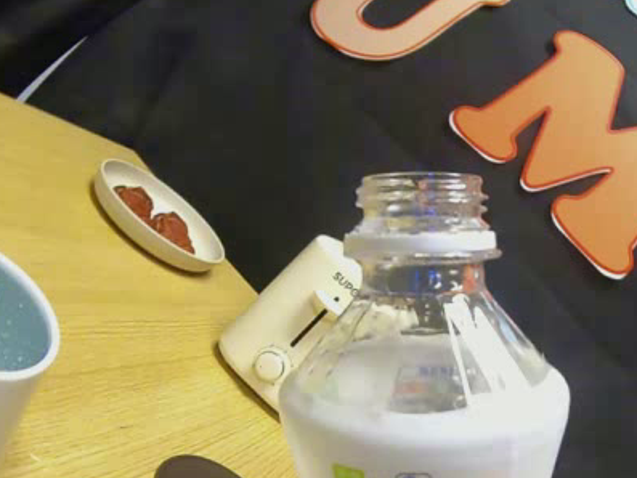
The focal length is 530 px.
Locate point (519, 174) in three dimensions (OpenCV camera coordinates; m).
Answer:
(0.258, -0.105, 0.656)

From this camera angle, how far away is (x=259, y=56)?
0.810 meters

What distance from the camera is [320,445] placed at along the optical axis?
83 millimetres

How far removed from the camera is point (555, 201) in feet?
2.080

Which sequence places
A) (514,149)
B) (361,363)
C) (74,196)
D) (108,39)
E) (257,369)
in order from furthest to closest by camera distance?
1. (108,39)
2. (514,149)
3. (74,196)
4. (257,369)
5. (361,363)

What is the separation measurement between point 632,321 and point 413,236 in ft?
2.053

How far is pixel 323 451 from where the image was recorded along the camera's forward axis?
8.3 centimetres

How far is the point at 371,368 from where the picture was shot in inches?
3.39

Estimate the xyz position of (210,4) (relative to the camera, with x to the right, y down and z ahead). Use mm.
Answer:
(-217, -497, 865)

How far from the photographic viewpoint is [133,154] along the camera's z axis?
0.824 meters

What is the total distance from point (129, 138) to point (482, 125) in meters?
0.564

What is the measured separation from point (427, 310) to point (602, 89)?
28.67 inches

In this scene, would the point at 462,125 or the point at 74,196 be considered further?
the point at 462,125

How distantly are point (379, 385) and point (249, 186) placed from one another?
0.701 meters

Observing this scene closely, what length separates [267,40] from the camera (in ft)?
2.670

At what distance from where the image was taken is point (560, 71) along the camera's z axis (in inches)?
26.56

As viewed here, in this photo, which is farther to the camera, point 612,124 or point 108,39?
point 108,39

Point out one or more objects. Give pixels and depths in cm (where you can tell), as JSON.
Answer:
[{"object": "uncapped clear bottle", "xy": [424, 448]}, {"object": "small oval dish", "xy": [159, 217]}, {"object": "cream appliance", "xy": [288, 323], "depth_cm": 42.4}]
